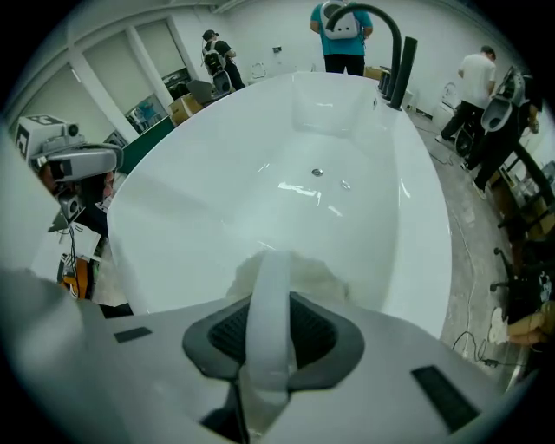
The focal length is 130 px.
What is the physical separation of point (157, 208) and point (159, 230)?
3.55 inches

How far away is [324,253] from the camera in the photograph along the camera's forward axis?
50.0 centimetres

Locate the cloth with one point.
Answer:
[322,279]

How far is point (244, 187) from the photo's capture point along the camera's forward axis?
71.5cm

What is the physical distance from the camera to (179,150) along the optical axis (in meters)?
0.402

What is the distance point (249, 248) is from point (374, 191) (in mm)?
701

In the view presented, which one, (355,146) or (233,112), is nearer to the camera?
(233,112)

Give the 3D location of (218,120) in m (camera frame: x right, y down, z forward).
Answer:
(-0.279, -0.484, 0.479)

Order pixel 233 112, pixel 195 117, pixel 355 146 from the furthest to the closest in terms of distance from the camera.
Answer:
1. pixel 355 146
2. pixel 233 112
3. pixel 195 117

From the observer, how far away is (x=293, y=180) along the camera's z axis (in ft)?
2.316

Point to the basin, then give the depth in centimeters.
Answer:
[261, 182], 73.0 centimeters

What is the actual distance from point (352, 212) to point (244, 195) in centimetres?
56.2

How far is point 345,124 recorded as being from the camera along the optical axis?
76.2 cm

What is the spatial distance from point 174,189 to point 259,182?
440 millimetres

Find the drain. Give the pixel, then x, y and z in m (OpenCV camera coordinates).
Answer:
(316, 173), at (0.220, -0.297, 0.705)

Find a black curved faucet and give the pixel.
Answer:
[396, 43]

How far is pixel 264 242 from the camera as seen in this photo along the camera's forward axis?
0.558 metres

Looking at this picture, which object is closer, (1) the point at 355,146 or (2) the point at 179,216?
(2) the point at 179,216

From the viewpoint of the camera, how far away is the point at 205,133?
45.9 cm

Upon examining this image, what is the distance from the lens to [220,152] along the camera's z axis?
55.8cm

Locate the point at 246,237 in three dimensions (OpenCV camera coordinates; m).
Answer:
(-0.142, 0.052, 0.575)
